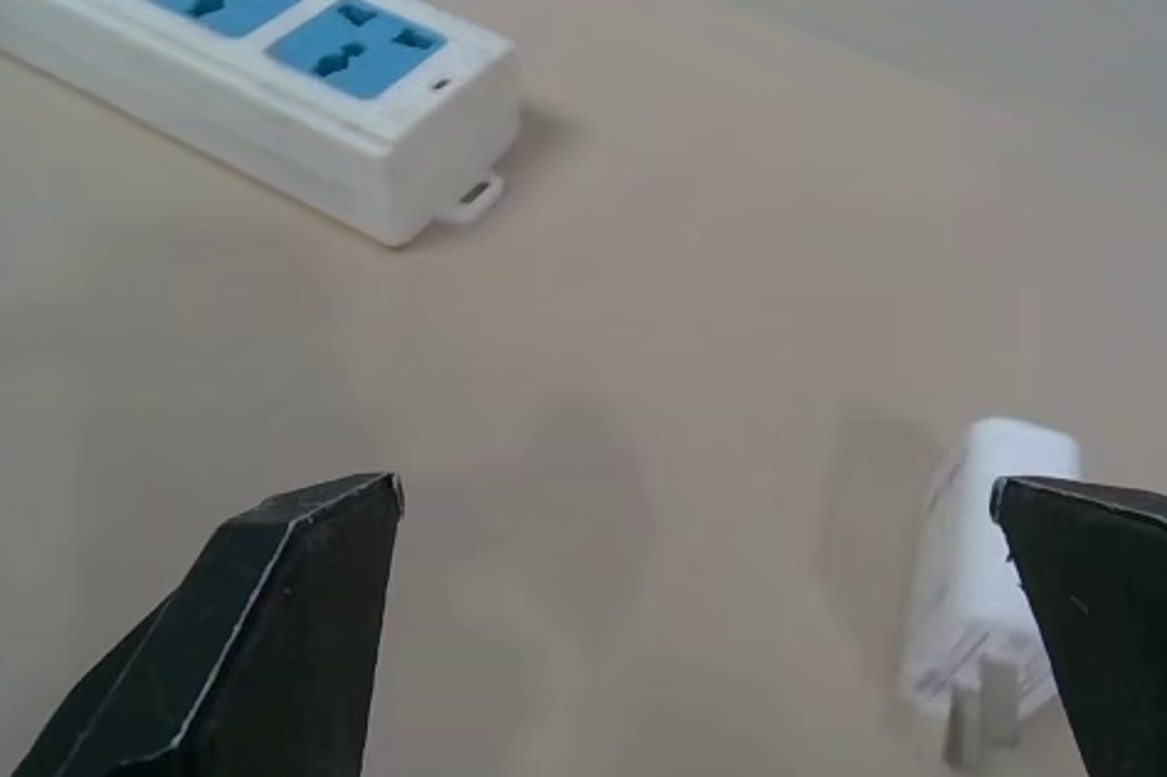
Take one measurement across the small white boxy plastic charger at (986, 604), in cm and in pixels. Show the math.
Actual size ~ 6.6 cm
Edges: (968, 769), (1007, 421)
Size in the image = sqrt((1007 - 968)**2 + (769 - 421)**2) = 350 px
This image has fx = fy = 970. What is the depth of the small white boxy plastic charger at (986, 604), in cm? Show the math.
Distance from the camera = focal length * actual size / size in the image = 970 * 6.6 / 350 = 18.3 cm
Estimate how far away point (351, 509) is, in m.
0.09
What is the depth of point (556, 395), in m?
0.23
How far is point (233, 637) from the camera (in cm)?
6.5
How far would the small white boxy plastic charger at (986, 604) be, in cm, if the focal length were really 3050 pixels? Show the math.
Distance from the camera = focal length * actual size / size in the image = 3050 * 6.6 / 350 = 57.5 cm
